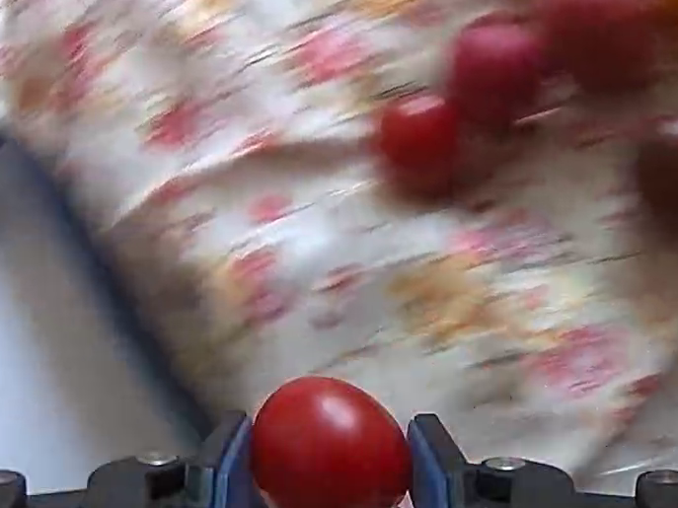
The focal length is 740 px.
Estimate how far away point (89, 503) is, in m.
0.081
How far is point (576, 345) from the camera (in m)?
0.199
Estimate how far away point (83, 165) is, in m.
0.325
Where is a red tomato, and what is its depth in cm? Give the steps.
Position in the image: (416, 130)
Endpoints: (417, 93), (417, 195)
Apparent size = 195 - 93 = 102 px
Physical size ≈ 3.3 cm
Distance from the camera = focal length × physical size / apparent size = 740 × 3.3 / 102 = 23.9 cm
